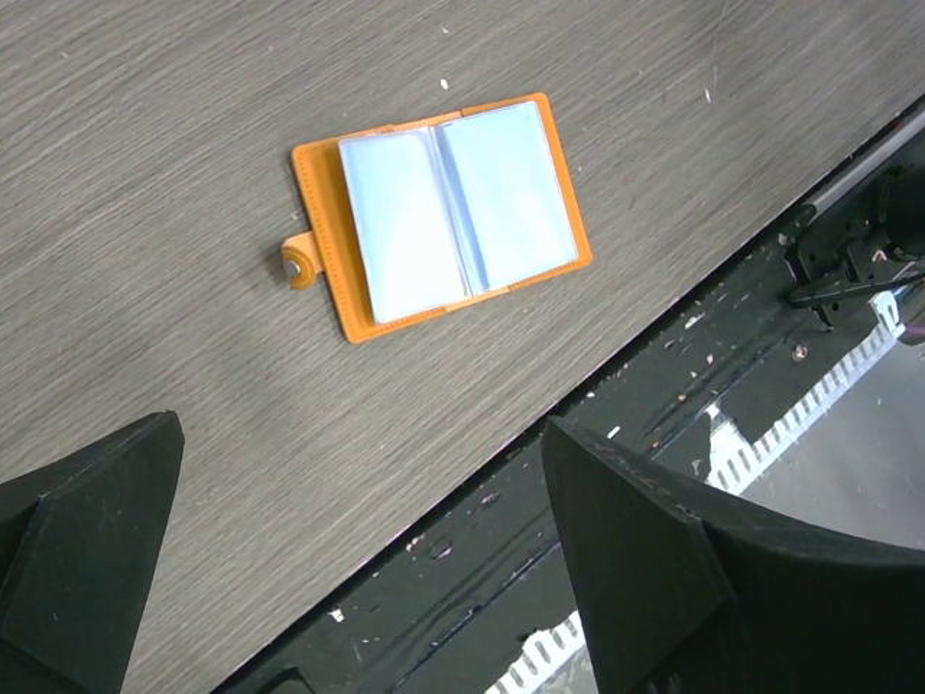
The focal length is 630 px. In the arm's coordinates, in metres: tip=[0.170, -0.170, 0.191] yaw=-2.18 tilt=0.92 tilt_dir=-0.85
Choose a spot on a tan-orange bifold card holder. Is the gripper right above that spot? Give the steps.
Tan-orange bifold card holder: pixel (318, 252)
Spot straight below the gripper: (259, 387)
Offset right in the picture ≈ 0.030 m
Offset up in the picture ≈ 0.069 m
Picture right, in the arm's axes = (cos(yaw), sin(yaw)) = (cos(-2.18), sin(-2.18)) = (-0.572, -0.820)
Picture up, in the arm's axes = (-sin(yaw), cos(yaw)) = (0.820, -0.572)
Move = offset right × picture right + offset up × picture up = 0.030 × (-0.572, -0.820) + 0.069 × (0.820, -0.572) = (0.039, -0.064) m
Goal = tip + move = (0.170, -0.170) + (0.039, -0.064) = (0.209, -0.234) m
Length of the move = √(0.039² + (-0.064)²) = 0.075 m
Lined up (within 0.02 m)? 0.075 ≥ 0.02, so no
